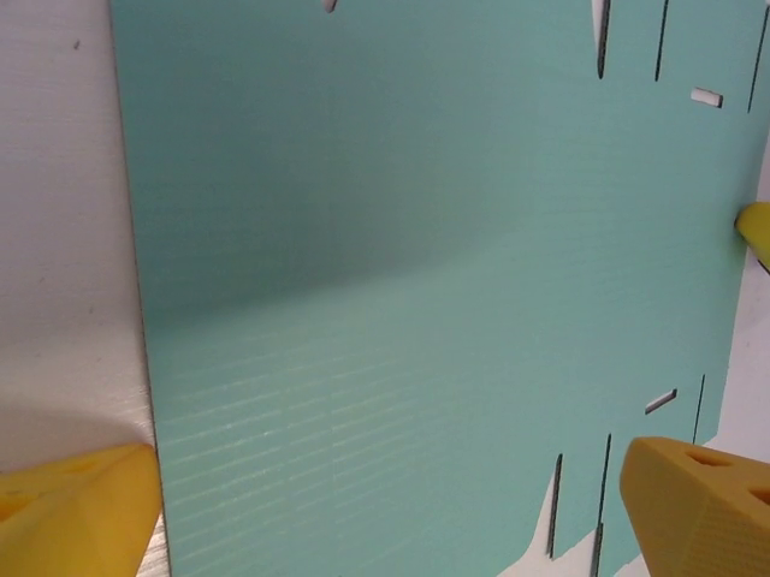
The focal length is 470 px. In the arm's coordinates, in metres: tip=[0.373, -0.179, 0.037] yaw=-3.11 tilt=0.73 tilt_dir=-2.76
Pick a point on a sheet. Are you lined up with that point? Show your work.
Sheet: at (421, 239)
Going straight down, the gripper lands at: (323, 416)
Offset right in the picture ≈ 0.031 m
Offset up in the picture ≈ 0.040 m
Picture right, in the arm's axes = (cos(yaw), sin(yaw)) = (cos(-3.11), sin(-3.11)) = (-1.000, -0.032)
Picture up, in the arm's axes = (-sin(yaw), cos(yaw)) = (0.032, -1.000)
Move = offset right × picture right + offset up × picture up = 0.031 × (-1.000, -0.032) + 0.040 × (0.032, -1.000) = (-0.030, -0.041) m
Target = tip + move = (0.373, -0.179) + (-0.030, -0.041) = (0.343, -0.220) m
Distance to move = √((-0.030)² + (-0.041)²) = 0.051 m
Lined up (within 0.02 m)? 0.051 ≥ 0.02, so no
